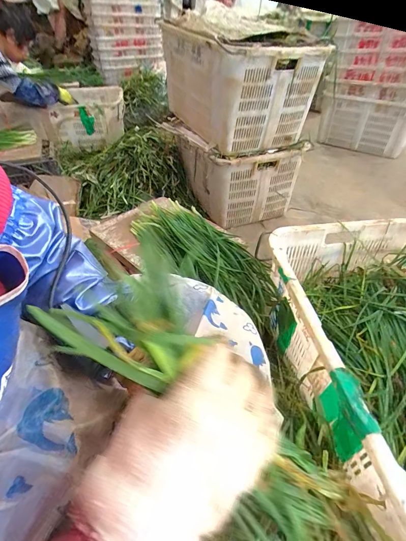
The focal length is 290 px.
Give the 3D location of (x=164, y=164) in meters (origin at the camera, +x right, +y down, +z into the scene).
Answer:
(-0.190, -0.521, 1.416)

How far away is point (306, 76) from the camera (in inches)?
38.84

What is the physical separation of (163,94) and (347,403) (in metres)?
2.23

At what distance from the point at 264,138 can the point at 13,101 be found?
4.283ft

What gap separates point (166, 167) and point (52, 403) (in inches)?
52.49

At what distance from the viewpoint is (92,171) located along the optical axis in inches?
58.26

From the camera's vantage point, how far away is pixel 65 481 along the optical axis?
212 mm

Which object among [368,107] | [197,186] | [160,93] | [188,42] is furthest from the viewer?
[160,93]

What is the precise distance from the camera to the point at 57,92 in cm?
161.2

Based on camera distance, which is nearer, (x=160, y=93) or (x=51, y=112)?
(x=51, y=112)

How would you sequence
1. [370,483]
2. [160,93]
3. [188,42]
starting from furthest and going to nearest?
[160,93], [188,42], [370,483]

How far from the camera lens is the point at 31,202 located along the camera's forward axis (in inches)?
11.71

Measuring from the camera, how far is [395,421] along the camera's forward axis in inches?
22.81

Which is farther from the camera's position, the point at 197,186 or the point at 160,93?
the point at 160,93

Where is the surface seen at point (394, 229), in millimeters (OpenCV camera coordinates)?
(529, -113, 792)

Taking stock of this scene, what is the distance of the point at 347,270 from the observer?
876 millimetres

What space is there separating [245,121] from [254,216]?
473 mm

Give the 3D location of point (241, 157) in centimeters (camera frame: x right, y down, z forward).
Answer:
(14.9, -43.3, 109.7)

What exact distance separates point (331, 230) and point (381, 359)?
0.35m

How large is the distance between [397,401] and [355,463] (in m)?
0.20

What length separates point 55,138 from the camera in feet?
5.67

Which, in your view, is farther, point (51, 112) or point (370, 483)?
point (51, 112)

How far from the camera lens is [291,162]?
1.16m
